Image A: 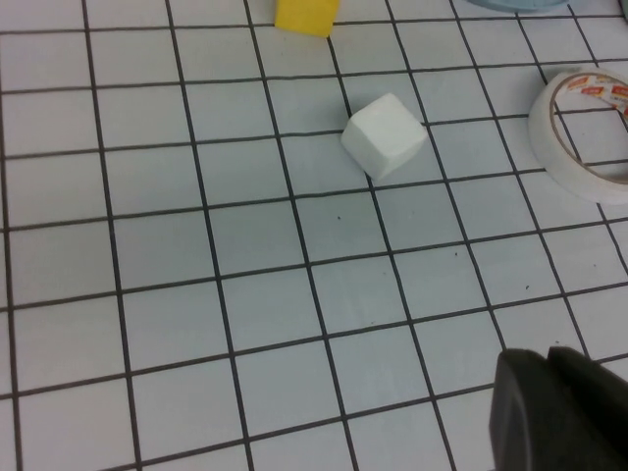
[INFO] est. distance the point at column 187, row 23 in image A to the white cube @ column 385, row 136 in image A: 6.1 in
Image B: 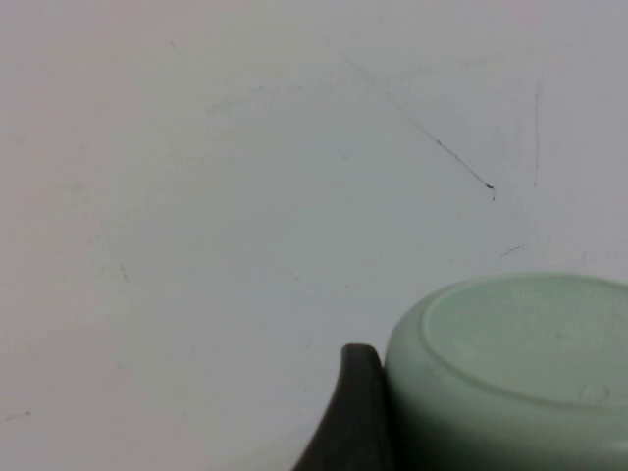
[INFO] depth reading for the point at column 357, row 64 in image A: 16.3 in
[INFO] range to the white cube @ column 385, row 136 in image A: 14.0 in
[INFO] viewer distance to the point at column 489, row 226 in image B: 14.5 in
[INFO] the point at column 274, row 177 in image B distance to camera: 11.5 in
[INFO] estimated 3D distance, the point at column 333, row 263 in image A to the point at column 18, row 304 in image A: 6.6 in
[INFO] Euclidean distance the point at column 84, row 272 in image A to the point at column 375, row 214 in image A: 6.7 in
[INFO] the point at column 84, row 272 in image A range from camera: 12.4 in
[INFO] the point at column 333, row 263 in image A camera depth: 13.7 in
